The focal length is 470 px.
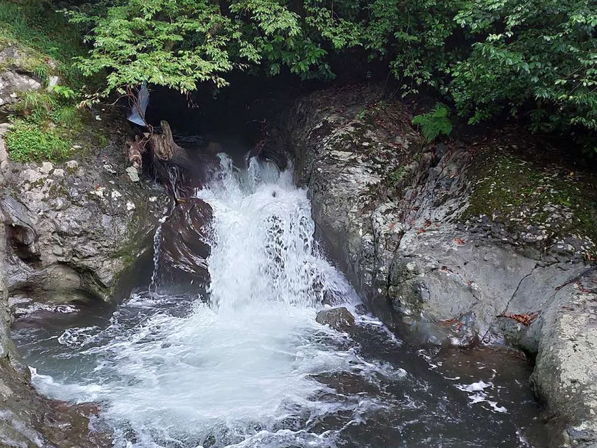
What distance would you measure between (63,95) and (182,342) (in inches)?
201

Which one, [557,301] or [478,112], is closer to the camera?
[557,301]

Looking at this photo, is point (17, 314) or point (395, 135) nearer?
point (17, 314)

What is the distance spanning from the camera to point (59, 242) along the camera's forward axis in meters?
7.73

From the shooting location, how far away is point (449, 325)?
685 centimetres

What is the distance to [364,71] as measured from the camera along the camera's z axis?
11.2m

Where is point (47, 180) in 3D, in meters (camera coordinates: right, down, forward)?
(-4.30, -0.74, 7.95)

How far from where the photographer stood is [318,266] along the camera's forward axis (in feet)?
29.4

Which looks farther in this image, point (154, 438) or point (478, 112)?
point (478, 112)

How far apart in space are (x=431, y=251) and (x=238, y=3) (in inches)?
224

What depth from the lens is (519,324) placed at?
21.5ft

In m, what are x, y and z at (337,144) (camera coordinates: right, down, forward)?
(0.78, -1.60, 9.47)

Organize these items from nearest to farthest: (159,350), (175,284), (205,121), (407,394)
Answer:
(407,394), (159,350), (175,284), (205,121)

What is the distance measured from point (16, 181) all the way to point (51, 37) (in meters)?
3.30

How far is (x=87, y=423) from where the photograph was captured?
5.18 meters

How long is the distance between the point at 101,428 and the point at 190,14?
24.3 feet

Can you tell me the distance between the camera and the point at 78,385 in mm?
5990

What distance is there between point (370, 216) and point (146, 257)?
13.7 feet

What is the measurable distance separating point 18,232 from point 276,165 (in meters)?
5.54

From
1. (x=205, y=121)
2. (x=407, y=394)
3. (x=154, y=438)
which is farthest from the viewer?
(x=205, y=121)

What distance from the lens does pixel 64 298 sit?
7.88 m

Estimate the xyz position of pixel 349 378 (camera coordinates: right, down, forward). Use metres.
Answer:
(0.69, 2.11, 6.37)

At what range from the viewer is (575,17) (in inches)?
227
